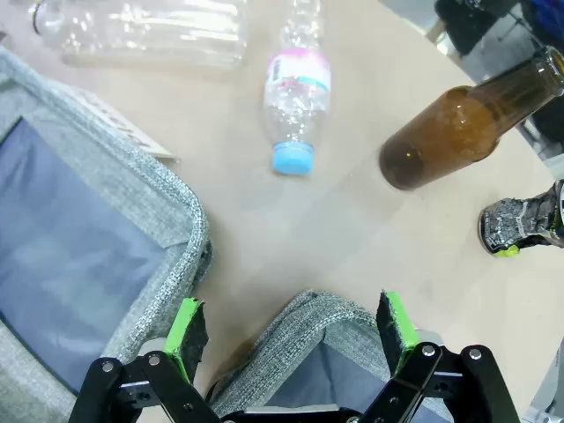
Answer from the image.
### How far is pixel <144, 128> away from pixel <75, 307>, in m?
0.168

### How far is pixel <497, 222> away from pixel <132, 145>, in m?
0.324

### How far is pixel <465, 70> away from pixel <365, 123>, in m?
1.595

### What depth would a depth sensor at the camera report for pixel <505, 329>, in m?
0.289

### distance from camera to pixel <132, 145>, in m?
0.170

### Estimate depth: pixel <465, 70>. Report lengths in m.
1.402

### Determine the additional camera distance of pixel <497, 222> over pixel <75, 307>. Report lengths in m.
0.048

